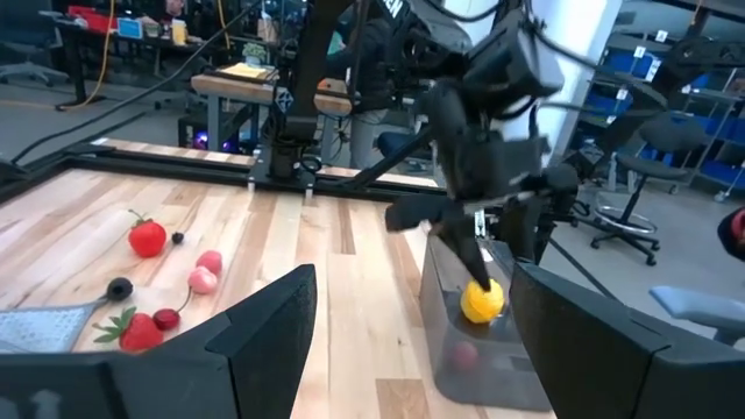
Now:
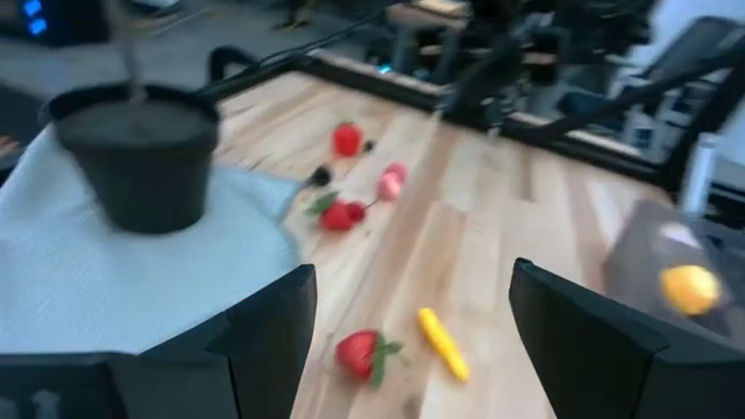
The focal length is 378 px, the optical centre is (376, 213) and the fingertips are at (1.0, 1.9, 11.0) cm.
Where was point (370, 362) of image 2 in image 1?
out of view
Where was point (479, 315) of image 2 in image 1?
[316, 387]
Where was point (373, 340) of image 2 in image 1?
out of view
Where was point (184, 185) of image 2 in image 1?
out of view
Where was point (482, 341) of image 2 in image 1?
[321, 415]
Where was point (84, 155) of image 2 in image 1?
out of view
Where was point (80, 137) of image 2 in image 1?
out of view
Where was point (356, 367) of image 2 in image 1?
out of view
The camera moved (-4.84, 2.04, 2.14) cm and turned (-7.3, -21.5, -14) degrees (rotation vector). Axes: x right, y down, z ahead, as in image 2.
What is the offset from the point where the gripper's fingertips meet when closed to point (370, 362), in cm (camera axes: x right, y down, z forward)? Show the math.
Match in image 1: out of view, so can't triangulate
Estimated depth: about 25.1 cm
Right of the camera = (x - centre x) * depth / focal length = (370 - 376) * 25.1 / 378 = -0.4 cm
Down from the camera = (y - centre y) * depth / focal length = (362 - 213) * 25.1 / 378 = 9.9 cm
Offset = (right, down, depth) - fingertips = (-0.4, 9.9, 25.1) - (1.0, 1.9, 11.0) = (-1.4, 8.0, 14.1) cm
If I closed now, would that point be between the fingertips? no
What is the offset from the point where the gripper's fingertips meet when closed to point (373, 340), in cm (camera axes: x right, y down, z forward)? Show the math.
Match in image 1: out of view, so can't triangulate
Estimated depth: about 25.9 cm
Right of the camera = (x - centre x) * depth / focal length = (373 - 376) * 25.9 / 378 = -0.2 cm
Down from the camera = (y - centre y) * depth / focal length = (340 - 213) * 25.9 / 378 = 8.7 cm
Offset = (right, down, depth) - fingertips = (-0.2, 8.7, 25.9) - (1.0, 1.9, 11.0) = (-1.2, 6.8, 14.9) cm
If I closed now, would that point be between the fingertips? no
